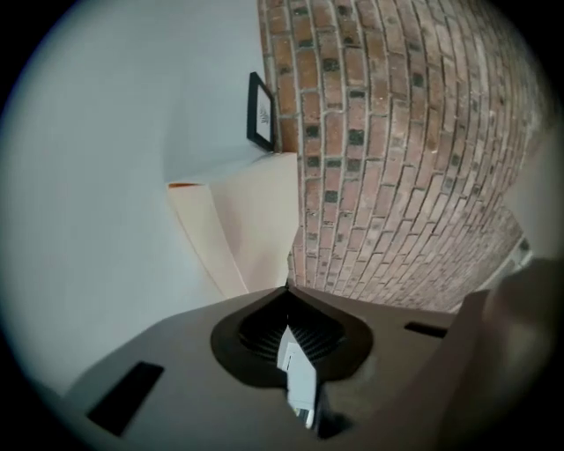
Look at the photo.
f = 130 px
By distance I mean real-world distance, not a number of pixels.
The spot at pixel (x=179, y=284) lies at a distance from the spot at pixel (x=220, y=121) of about twenty-three centimetres.
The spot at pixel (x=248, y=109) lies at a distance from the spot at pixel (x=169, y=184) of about twenty-one centimetres.
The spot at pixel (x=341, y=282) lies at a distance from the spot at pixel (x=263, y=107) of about eighty-three centimetres.
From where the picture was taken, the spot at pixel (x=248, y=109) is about twenty-one centimetres away.
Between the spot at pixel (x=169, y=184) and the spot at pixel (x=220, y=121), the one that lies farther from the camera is the spot at pixel (x=220, y=121).
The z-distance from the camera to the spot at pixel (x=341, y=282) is sixty-eight centimetres.
